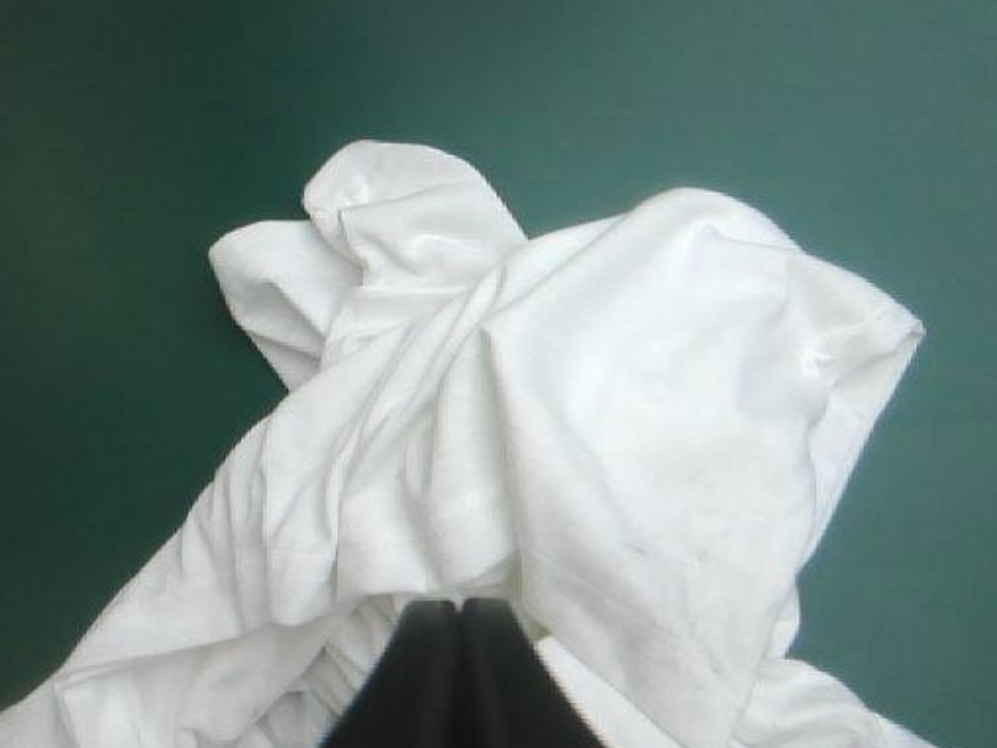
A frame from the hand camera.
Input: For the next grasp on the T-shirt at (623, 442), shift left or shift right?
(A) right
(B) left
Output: A
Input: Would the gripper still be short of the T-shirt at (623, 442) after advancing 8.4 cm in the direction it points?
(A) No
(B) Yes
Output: B
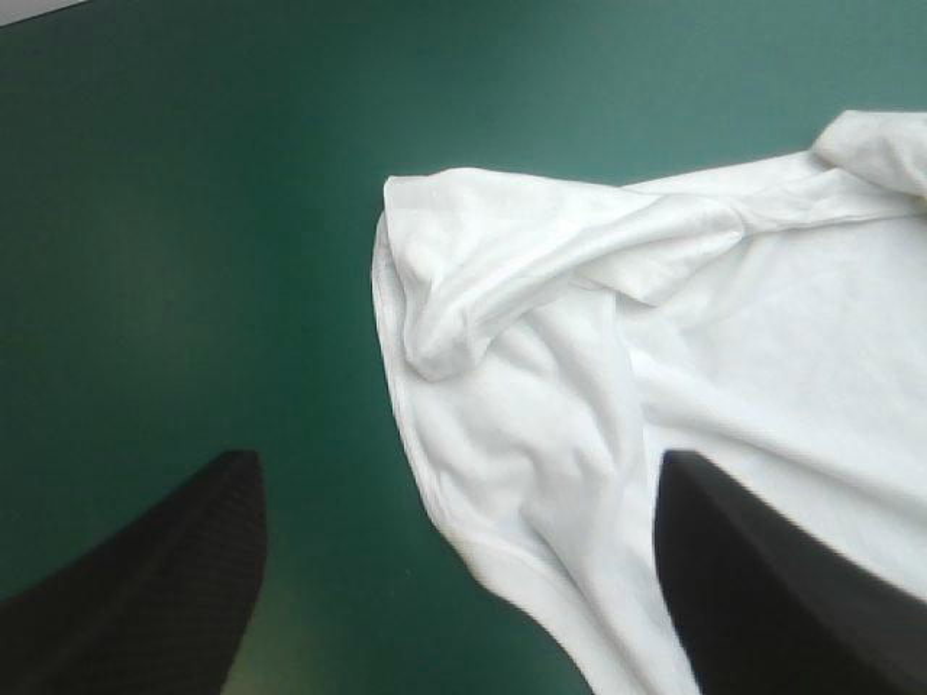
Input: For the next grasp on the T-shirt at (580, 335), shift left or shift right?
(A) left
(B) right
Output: B
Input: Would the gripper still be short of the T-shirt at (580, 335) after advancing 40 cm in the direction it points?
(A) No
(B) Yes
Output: A
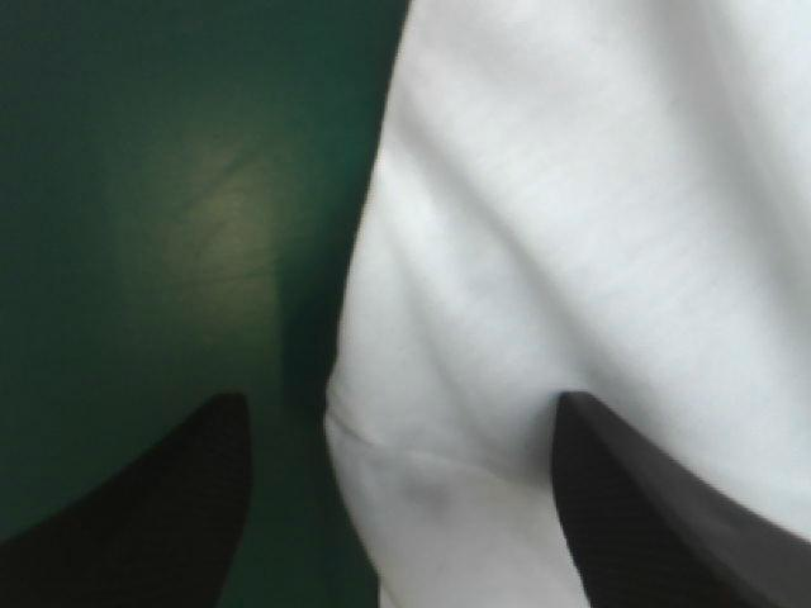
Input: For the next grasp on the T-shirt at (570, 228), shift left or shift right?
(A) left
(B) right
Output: B
